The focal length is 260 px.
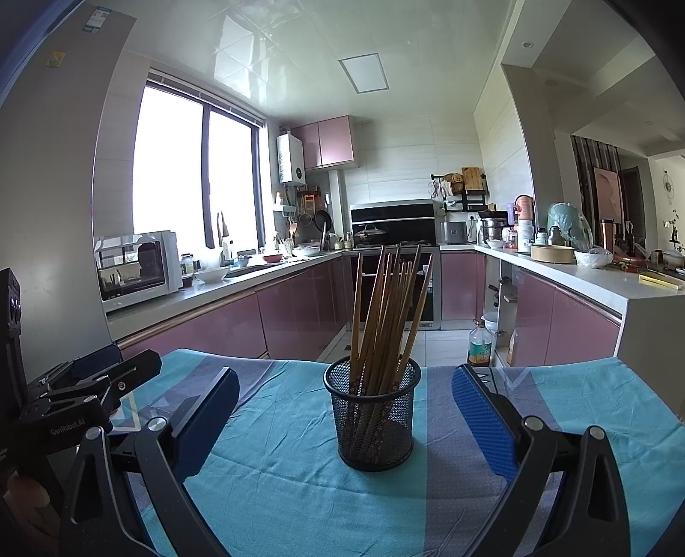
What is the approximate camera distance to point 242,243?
7.324 ft

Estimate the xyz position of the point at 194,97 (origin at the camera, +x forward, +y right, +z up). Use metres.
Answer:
(1.316, -1.155, 1.514)

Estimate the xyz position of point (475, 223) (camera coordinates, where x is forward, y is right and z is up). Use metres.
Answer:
(2.217, 1.236, 0.702)

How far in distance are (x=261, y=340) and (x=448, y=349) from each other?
146.6 cm

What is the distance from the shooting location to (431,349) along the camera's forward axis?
2043mm

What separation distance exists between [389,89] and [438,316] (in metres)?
2.225

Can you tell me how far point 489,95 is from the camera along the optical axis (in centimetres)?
157.2

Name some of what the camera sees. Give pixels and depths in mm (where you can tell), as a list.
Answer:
- wooden chopsticks [385,317]: 278 mm
- black mesh cup [373,422]

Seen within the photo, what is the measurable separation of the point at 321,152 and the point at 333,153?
0.478 feet

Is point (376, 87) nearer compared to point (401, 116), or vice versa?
point (376, 87)

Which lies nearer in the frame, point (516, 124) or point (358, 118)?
point (516, 124)

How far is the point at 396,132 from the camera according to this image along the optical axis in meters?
2.525

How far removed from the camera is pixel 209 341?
884 millimetres

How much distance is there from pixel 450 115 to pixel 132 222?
10.280 feet

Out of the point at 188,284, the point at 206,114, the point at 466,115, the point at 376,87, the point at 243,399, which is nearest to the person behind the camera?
the point at 243,399

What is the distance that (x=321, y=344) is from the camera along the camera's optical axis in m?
2.087

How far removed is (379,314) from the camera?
28.4 cm

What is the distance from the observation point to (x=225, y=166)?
6.231ft
